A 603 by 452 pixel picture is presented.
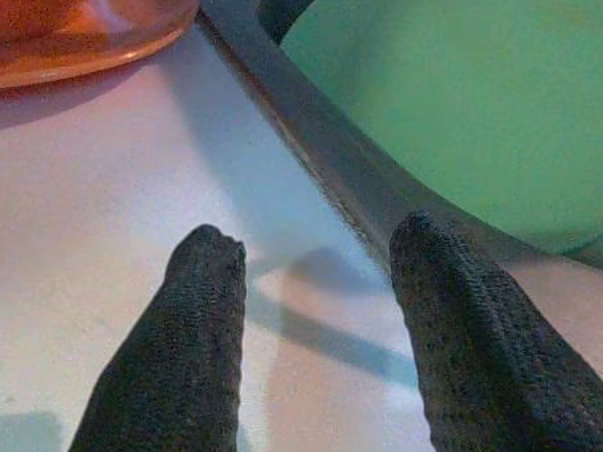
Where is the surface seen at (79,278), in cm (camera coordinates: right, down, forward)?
(-5.9, 1.4, 14.2)

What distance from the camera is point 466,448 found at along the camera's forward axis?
6.8 centimetres

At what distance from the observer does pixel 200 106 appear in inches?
8.87

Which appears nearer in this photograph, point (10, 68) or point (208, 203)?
point (208, 203)

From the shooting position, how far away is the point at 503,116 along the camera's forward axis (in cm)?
22.4

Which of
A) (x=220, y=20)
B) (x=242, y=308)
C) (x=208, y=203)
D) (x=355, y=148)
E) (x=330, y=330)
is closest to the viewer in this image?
(x=242, y=308)

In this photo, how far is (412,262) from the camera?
0.091 meters

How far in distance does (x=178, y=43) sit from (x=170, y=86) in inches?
1.71

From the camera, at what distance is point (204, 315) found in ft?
0.242

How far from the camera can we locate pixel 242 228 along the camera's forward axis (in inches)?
6.62

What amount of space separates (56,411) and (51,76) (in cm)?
14.2

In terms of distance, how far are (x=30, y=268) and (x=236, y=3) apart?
0.236 metres

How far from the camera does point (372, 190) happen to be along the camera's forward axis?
0.625ft

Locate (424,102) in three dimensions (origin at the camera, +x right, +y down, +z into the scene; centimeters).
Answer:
(5.4, -5.5, 24.0)

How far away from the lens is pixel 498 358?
6.4 cm

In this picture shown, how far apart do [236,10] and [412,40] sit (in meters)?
0.116

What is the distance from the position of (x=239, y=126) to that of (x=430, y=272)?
14.9cm

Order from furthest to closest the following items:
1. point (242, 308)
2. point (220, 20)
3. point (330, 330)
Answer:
point (220, 20)
point (330, 330)
point (242, 308)

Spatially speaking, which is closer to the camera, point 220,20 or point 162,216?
point 162,216

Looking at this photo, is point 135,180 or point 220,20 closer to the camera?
point 135,180

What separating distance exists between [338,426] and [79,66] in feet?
0.573

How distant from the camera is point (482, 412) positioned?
6.5 cm

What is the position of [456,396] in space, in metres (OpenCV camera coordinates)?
(0.020, 0.022, 0.071)
